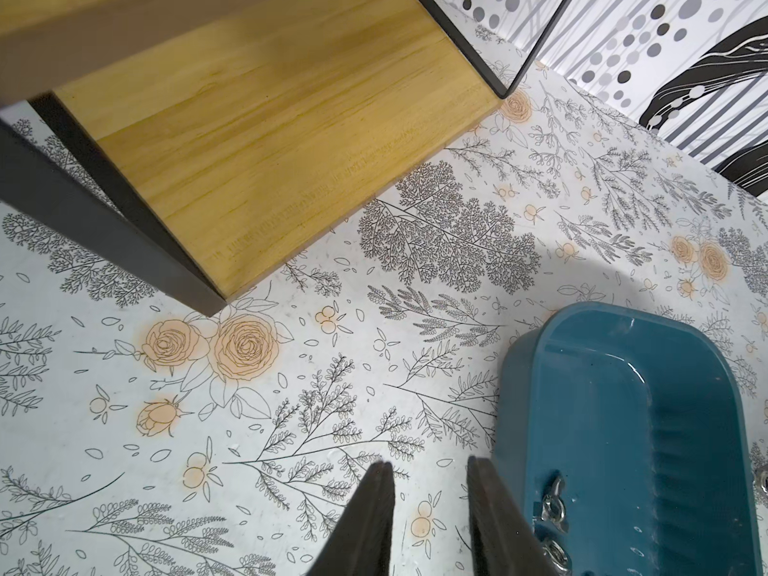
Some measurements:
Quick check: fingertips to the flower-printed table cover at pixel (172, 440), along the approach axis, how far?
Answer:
6.5 cm
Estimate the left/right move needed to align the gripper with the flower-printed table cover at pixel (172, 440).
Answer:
left: 14.3 cm
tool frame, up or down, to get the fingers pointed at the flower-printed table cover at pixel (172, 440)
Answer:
down
